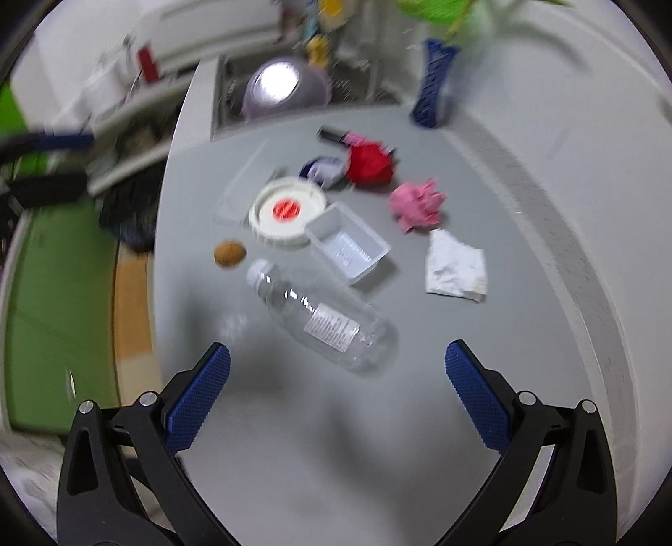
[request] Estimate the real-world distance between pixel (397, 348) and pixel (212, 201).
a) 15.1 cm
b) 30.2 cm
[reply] b) 30.2 cm
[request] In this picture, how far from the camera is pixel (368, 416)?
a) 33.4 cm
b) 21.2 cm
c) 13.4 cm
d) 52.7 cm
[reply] b) 21.2 cm
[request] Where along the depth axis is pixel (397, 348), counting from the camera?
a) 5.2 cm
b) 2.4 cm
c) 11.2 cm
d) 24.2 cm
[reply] d) 24.2 cm
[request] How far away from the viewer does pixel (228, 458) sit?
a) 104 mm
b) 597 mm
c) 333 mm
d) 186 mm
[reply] d) 186 mm
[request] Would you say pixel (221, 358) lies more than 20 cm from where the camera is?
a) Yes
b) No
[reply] b) No
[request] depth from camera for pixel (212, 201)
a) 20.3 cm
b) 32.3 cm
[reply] b) 32.3 cm
